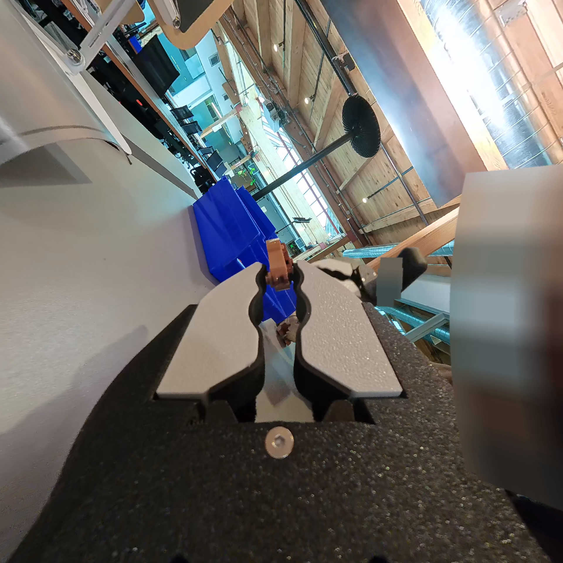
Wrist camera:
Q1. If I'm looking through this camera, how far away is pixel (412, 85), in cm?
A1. 202.9cm

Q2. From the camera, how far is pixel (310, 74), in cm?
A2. 462.3cm

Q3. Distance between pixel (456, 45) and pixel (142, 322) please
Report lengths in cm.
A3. 237.7cm

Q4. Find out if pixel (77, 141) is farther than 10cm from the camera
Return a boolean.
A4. true

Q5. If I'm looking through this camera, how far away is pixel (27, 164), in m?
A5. 0.157m

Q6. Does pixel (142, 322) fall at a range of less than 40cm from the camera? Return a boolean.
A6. true

